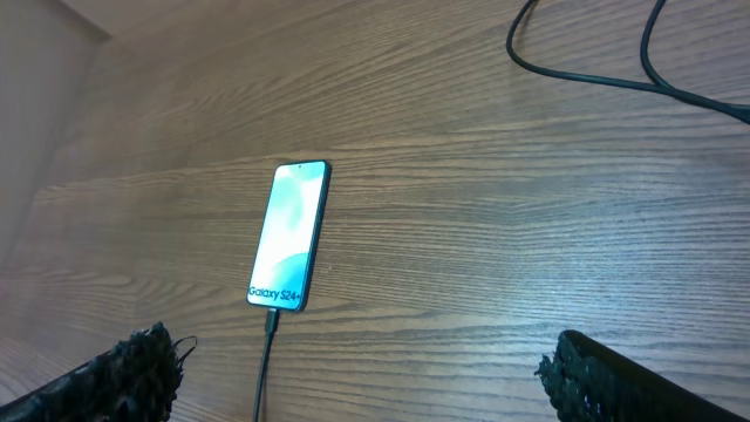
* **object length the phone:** 15.6 cm
